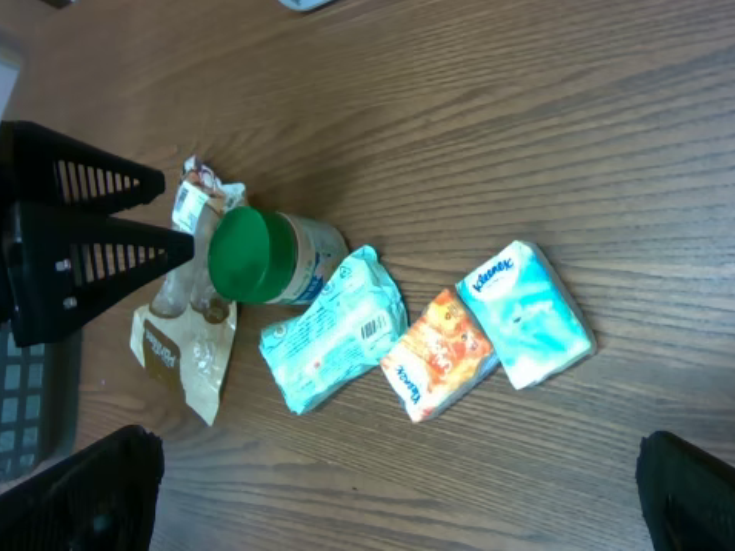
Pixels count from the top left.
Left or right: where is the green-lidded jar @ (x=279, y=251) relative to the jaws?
That's left.
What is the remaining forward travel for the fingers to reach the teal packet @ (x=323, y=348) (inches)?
Approx. 9.4 inches.
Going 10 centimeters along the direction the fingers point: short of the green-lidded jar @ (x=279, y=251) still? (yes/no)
Yes.
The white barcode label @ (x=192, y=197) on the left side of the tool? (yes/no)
Yes.
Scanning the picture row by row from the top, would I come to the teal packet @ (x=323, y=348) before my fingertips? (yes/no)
Yes.
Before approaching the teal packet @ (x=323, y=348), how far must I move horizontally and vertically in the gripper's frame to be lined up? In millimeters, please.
To line the gripper up with the teal packet @ (x=323, y=348) in its own frame, it should move 64 millimeters left and 132 millimeters down.
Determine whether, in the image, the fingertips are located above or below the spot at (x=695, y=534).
In the image, the fingertips are above the spot at (x=695, y=534).
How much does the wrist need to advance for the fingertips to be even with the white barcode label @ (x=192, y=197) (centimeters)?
Estimated 37.7 centimeters.
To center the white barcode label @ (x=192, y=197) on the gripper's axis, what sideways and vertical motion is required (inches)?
It's 8.0 inches left and 2.3 inches down in the gripper's frame.
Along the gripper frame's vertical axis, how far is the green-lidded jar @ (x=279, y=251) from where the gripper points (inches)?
In gripper coordinates, the vertical correction needed to align with the green-lidded jar @ (x=279, y=251) is 2.1 inches down.
